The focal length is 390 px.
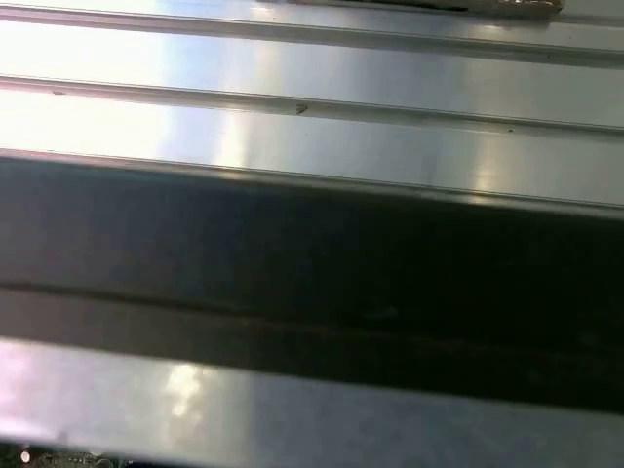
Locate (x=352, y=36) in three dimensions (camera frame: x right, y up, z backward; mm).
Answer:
(23, 110, -207)

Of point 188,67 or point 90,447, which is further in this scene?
point 188,67

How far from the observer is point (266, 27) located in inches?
8.17

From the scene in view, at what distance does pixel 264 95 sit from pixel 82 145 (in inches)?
3.95

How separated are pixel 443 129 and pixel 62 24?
0.213 m

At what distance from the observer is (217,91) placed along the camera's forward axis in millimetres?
205

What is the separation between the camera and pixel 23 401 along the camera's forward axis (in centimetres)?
17.9

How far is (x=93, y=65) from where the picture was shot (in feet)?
0.675

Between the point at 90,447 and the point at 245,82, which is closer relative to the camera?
the point at 90,447

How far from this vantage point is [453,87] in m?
0.203

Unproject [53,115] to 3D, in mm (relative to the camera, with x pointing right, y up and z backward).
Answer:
(-138, 67, -205)

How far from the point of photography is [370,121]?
20.6 centimetres

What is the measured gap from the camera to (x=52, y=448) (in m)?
0.176

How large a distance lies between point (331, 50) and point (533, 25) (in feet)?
0.357

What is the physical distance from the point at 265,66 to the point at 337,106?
0.044m

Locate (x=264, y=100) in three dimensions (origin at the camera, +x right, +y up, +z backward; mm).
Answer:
(-24, 74, -207)

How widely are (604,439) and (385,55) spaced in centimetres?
20.9

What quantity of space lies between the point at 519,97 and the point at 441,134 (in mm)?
46

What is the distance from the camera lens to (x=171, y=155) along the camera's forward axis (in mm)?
204

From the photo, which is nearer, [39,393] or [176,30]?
[39,393]

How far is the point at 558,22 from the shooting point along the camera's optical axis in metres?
0.203
